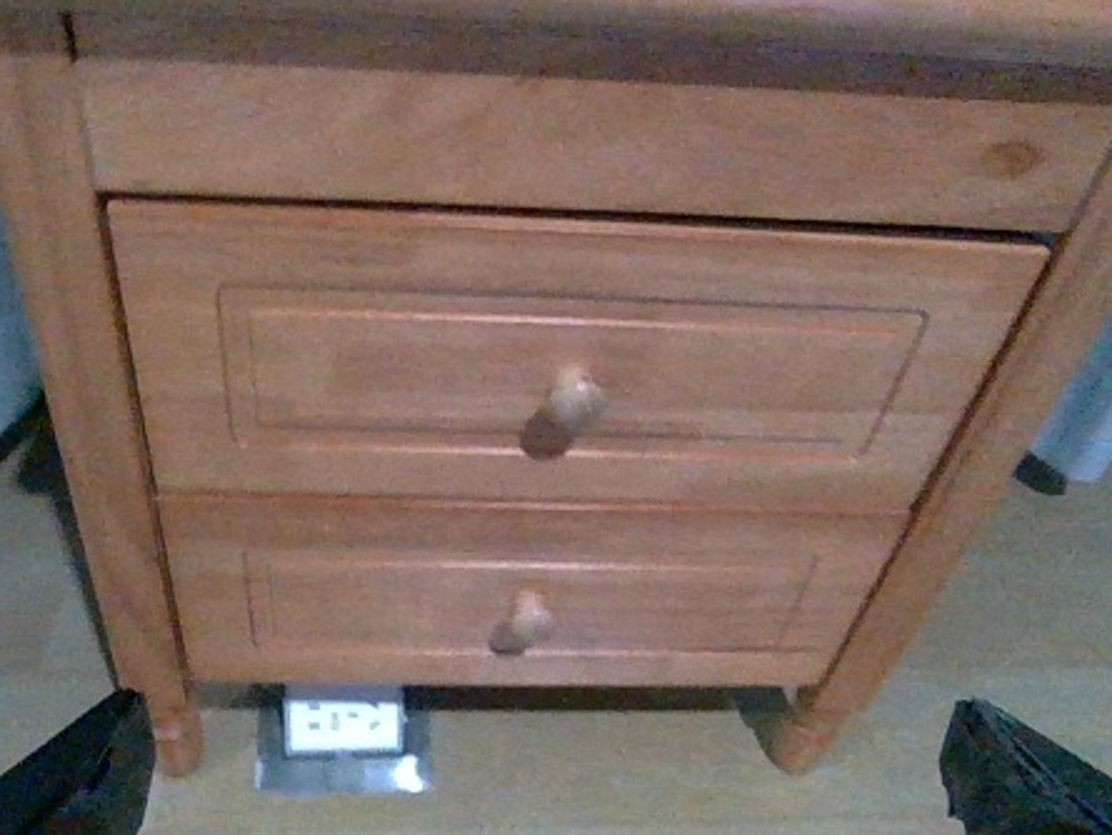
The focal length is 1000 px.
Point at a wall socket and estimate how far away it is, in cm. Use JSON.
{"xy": [333, 721], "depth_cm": 66.4}
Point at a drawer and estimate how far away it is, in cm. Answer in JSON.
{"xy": [321, 348], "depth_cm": 40.4}
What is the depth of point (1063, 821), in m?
0.08
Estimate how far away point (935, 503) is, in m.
0.49
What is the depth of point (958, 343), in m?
0.42
